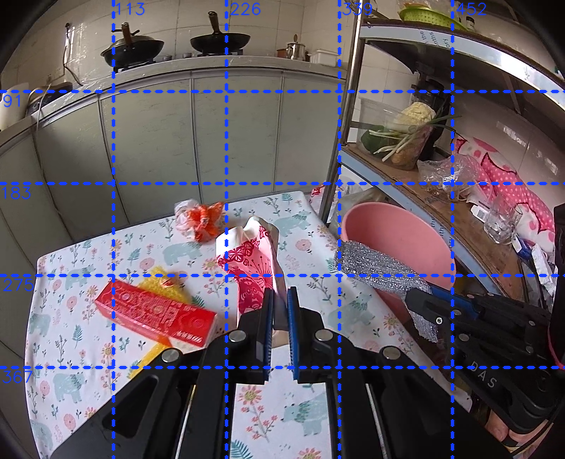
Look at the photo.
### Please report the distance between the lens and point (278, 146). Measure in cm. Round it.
102

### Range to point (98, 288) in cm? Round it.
21

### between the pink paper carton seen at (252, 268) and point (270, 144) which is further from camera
point (270, 144)

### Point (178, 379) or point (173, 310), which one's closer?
point (178, 379)

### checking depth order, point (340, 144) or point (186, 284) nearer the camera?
point (186, 284)

